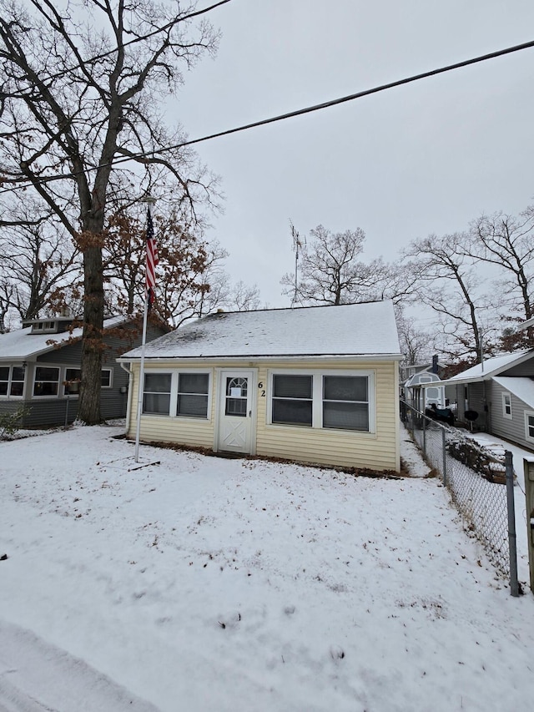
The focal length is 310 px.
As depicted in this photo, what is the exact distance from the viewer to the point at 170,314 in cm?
1844

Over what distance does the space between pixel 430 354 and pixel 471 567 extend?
159 ft

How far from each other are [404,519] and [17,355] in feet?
49.3

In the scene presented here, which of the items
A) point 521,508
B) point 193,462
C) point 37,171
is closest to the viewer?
point 521,508

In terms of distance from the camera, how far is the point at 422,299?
26656 millimetres

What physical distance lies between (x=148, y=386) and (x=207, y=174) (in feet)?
33.8

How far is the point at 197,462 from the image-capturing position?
25.6 feet

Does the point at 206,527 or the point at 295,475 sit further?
the point at 295,475

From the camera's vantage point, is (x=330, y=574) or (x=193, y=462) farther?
(x=193, y=462)

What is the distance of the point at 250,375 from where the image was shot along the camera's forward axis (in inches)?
339

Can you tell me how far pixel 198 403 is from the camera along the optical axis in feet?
30.8

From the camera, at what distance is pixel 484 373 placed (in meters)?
13.0

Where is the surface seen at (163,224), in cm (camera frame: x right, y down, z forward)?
(-484, -610, 1463)

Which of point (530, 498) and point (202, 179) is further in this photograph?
point (202, 179)

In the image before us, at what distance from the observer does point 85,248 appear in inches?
483

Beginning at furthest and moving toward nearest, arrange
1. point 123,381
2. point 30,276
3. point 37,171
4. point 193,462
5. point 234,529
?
point 30,276 → point 123,381 → point 37,171 → point 193,462 → point 234,529

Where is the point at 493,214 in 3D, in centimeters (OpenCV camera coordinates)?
(1716, -1074, 2380)

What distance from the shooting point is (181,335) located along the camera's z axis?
1140 cm

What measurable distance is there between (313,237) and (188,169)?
1454 centimetres

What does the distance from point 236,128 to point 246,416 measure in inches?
252

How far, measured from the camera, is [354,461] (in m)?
7.42

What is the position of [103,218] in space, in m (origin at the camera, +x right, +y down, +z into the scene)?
(-6.77, -5.71, 13.04)

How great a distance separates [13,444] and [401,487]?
10.8 metres
